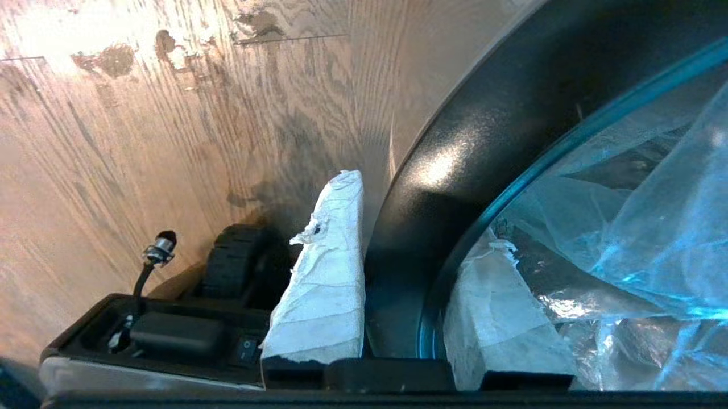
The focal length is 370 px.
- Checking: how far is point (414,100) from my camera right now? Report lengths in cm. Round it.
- The camera is 40 cm from point (414,100).
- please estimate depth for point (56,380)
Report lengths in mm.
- The camera is 368 mm from point (56,380).
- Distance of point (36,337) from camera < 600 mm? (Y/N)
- N
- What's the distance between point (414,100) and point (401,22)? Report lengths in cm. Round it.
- They're about 8 cm apart.
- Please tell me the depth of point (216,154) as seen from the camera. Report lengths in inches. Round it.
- It's roughly 19 in from the lens.
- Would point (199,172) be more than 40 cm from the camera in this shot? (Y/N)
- Y
